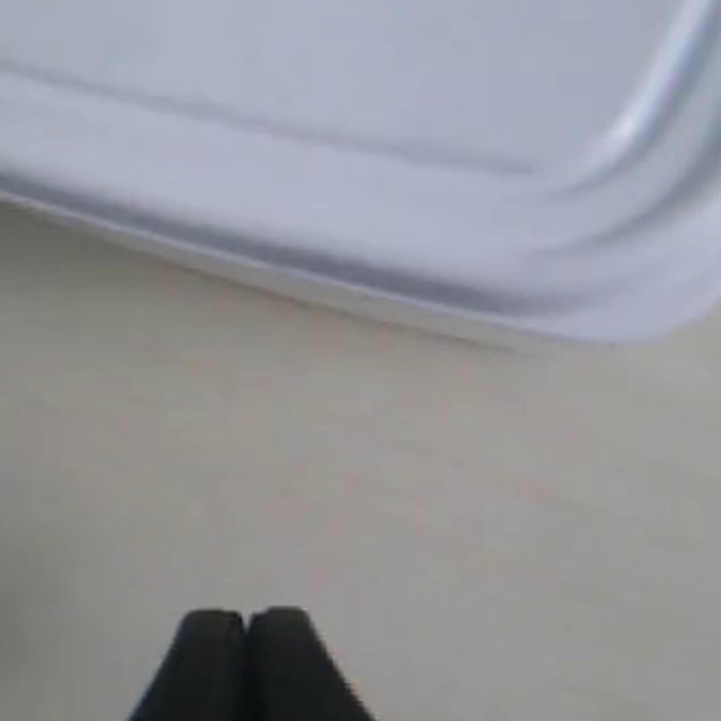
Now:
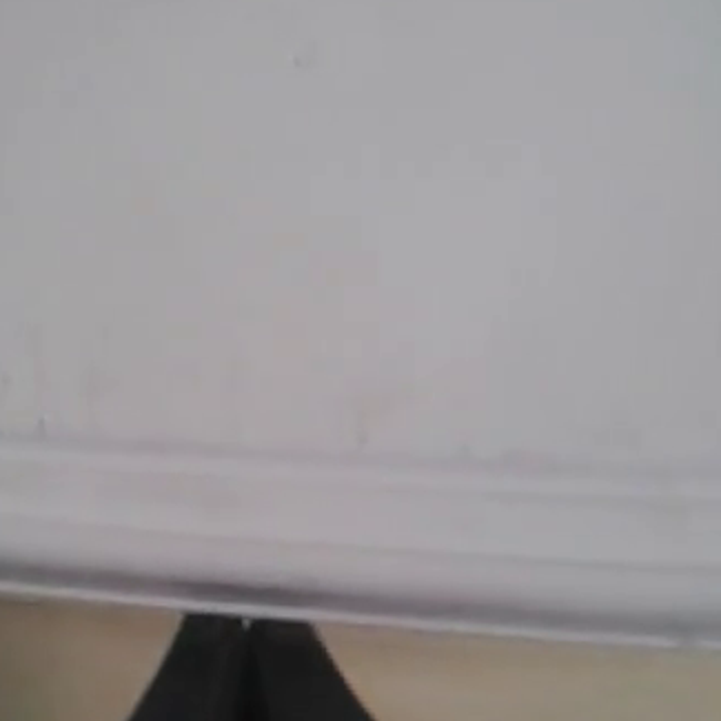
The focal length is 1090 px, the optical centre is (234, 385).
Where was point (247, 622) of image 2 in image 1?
on the gripper
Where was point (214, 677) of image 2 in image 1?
on the gripper
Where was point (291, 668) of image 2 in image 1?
on the gripper
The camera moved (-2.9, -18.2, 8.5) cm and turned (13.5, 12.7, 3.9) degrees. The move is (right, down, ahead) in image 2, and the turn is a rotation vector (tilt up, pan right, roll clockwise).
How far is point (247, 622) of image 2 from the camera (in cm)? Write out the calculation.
In image 1: it moves with the camera, so can't triangulate
Depth ≈ 11.3 cm
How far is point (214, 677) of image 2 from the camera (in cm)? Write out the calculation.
In image 1: it moves with the camera, so can't triangulate
Depth ≈ 9.9 cm
